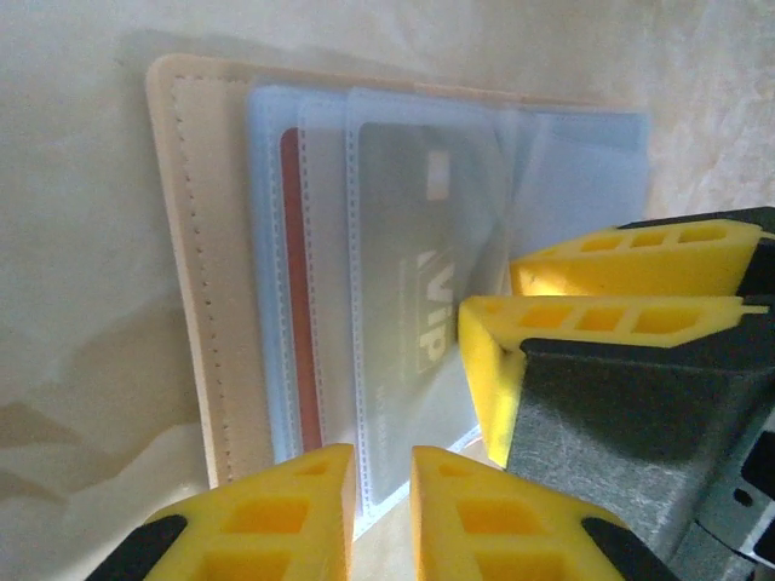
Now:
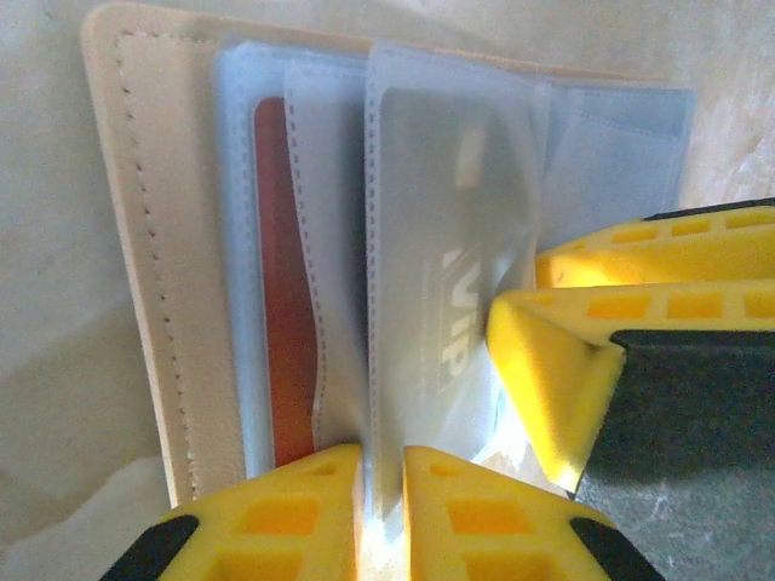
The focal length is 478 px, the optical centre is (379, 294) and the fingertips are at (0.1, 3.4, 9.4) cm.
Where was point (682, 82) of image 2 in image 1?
[638, 107]
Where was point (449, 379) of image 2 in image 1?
[428, 362]
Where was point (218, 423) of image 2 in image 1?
[249, 399]
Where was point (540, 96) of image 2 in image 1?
[507, 122]
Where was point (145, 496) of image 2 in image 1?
[182, 459]
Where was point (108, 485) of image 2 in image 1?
[151, 447]
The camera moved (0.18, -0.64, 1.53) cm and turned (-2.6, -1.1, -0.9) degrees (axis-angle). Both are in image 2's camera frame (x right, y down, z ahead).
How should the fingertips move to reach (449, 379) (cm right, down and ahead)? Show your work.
Match in image 1: (428, 362)
Lens distortion: small
Corrected for the turn = (428, 362) rotated by (2.6, 1.1, 0.9) degrees = (436, 341)
Shift in y = 341 − 379 = -38 px
Pixels from centre = 341 − 294 = 47 px
Depth = (focal length × move down − pixels from centre × move ahead) / shift = (478 × (-0.64) − 47 × 1.53) / (-38) = (-305.92 − 71.91) / (-38) = -377.83 / (-38) = 9.9 cm
Right of the camera = (x − centre x) × depth / focal length = (449 − 379) × 9.9 / 478 = 1.4 cm
Down from the camera = (y − centre y) × depth / focal length = (379 − 294) × 9.9 / 478 = 1.8 cm
Offset = (right, down, depth) − fingertips = (1.4, 1.8, 9.9) − (0.1, 3.4, 9.4) = (1.3, -1.6, 0.5) cm
Between the fingers? maybe
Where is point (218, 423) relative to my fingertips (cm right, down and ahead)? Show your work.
Match in image 1: (249, 399)
Lens distortion: small
Corrected for the turn = (249, 399) rotated by (2.6, 1.1, 0.9) degrees = (258, 374)
Shift in y = 374 − 423 = -49 px
Pixels from centre = 374 − 294 = 80 px
Depth = (focal length × move down − pixels from centre × move ahead) / shift = (478 × (-0.64) − 80 × 1.53) / (-49) = (-305.92 − 122.4) / (-49) = -428.32 / (-49) = 8.7 cm
Right of the camera = (x − centre x) × depth / focal length = (218 − 379) × 8.7 / 478 = -2.9 cm
Down from the camera = (y − centre y) × depth / focal length = (423 − 294) × 8.7 / 478 = 2.3 cm
Offset = (right, down, depth) − fingertips = (-2.9, 2.3, 8.7) − (0.1, 3.4, 9.4) = (-3.0, -1.1, -0.7) cm
Between the fingers? maybe
